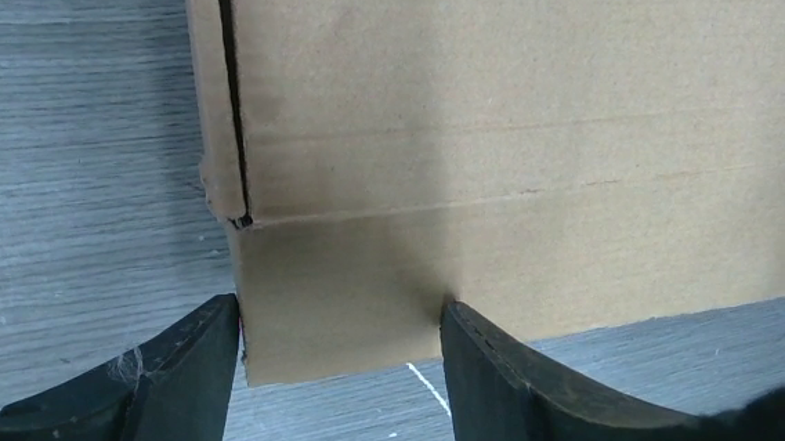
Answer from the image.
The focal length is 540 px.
Q: how much to nudge the hand left or right for the cardboard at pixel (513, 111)
Roughly is fine. Reply in plain English.
A: About 0.04 m to the right.
Q: Measured only along the gripper's pointing direction, how far away from the fingertips is the cardboard? Roughly is fine. Reply in plain English.
A: Looks like 0.03 m.
